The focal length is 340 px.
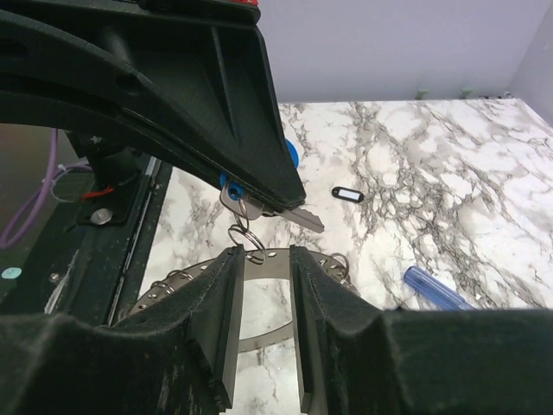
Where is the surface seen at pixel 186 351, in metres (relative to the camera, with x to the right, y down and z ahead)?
(-0.017, 0.026, 0.062)

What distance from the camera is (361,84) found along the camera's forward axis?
74.7cm

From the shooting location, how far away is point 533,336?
3.1cm

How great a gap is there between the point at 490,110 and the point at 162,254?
68.5cm

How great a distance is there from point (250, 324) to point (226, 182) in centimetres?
26.7

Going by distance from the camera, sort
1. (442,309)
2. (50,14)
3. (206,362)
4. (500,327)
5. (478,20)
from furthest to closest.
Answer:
1. (478,20)
2. (442,309)
3. (50,14)
4. (206,362)
5. (500,327)

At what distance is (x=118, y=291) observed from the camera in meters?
0.406

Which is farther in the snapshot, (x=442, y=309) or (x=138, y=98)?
(x=442, y=309)

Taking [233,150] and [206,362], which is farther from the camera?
[233,150]

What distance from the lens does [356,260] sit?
42.9 centimetres

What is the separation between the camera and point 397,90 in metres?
0.759

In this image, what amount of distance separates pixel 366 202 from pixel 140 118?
1.367 feet

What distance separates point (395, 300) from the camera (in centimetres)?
39.0

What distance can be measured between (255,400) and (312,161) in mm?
373

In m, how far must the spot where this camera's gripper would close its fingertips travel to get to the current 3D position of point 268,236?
0.310

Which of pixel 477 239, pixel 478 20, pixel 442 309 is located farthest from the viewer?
pixel 478 20

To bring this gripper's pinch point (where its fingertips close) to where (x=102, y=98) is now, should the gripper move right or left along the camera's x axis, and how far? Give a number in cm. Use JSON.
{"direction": "left", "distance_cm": 5.9}

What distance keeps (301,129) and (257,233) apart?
263mm

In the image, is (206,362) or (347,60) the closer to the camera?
(206,362)

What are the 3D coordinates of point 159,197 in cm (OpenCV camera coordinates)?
(-18.4, -1.9, 52.0)

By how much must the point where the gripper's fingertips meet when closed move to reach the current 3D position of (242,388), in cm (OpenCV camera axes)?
(-3.0, 15.3, 17.7)

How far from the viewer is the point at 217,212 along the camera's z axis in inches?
19.33

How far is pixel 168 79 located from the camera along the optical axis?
0.130 m

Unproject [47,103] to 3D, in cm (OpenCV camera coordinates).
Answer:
(-8.3, -3.8, 12.0)

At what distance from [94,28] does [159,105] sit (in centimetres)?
3.2

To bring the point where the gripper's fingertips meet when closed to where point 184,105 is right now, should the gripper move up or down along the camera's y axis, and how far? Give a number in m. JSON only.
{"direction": "up", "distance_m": 0.060}

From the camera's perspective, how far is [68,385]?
1.34 inches
